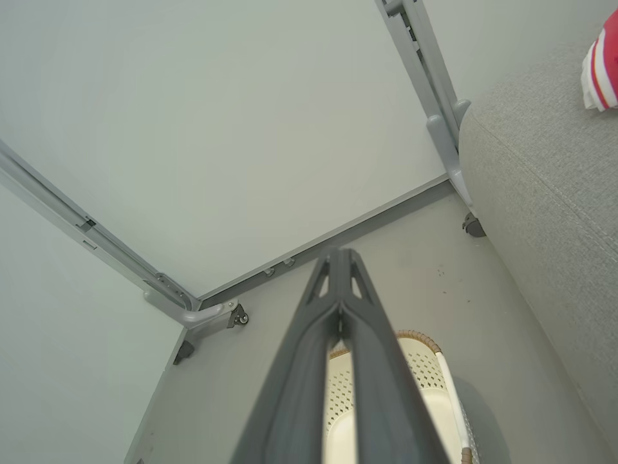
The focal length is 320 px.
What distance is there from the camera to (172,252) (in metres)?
1.026

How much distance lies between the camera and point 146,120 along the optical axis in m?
0.787

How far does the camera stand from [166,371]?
36.41 inches

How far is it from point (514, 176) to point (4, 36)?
1.030m

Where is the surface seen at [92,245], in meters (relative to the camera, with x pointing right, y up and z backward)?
(-0.594, -0.037, -0.892)

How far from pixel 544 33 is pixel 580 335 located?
66.9 centimetres

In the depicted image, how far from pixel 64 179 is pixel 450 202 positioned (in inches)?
41.75

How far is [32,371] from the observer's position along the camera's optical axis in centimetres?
67.8

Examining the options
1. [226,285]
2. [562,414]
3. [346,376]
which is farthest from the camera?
[226,285]

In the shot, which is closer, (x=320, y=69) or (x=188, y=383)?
(x=320, y=69)

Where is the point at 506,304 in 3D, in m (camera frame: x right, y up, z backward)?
(0.358, -0.132, -0.550)

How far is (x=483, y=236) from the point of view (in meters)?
0.684

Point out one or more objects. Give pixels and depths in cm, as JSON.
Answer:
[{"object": "straight panel frames", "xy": [46, 194], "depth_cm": 89.8}]

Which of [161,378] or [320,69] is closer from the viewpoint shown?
[320,69]

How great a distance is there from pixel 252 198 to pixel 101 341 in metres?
0.524

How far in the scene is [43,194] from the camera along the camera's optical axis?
0.889 m

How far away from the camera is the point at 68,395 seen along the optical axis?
0.713m

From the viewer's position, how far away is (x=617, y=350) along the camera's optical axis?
0.203 meters
